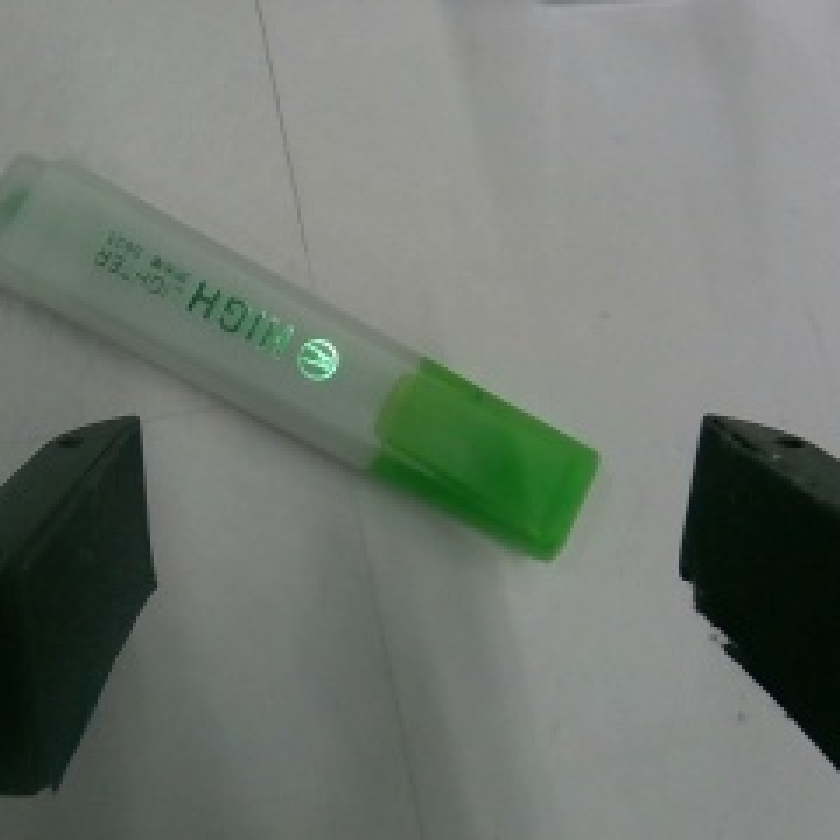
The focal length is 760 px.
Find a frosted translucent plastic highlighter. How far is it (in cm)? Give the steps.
Position in the image: (285, 358)
Opposite edges: (254, 413), (313, 298)
Size in the image = √((313 - 254)² + (413 - 298)²) = 129 px
Actual size ≈ 2.4 cm
Depth = focal length × actual size / size in the image = 760 × 2.4 / 129 = 14.1 cm
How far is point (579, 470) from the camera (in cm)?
14.4
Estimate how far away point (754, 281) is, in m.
0.170
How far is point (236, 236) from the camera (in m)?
0.152
